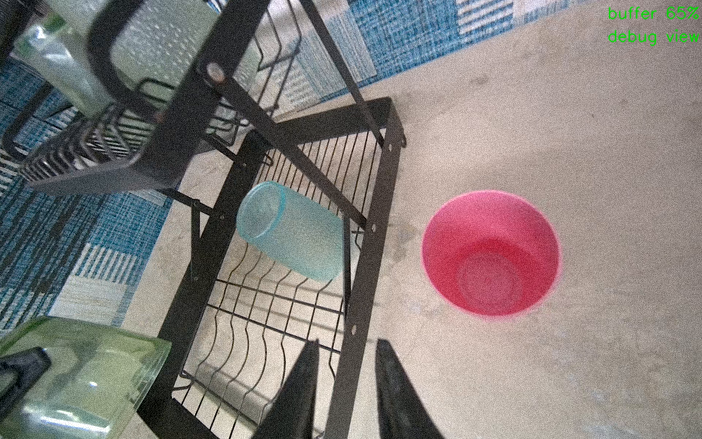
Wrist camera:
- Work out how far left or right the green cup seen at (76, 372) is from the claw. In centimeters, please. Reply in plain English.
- Something like 18.6 cm left.
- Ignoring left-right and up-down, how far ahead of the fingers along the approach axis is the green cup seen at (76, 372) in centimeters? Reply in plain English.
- Roughly 4.7 cm ahead of the tips.
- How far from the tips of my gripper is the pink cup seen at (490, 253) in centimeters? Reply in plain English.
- The pink cup seen at (490, 253) is 20.5 cm away.
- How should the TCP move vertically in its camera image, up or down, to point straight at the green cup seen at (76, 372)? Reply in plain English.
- Should be down.
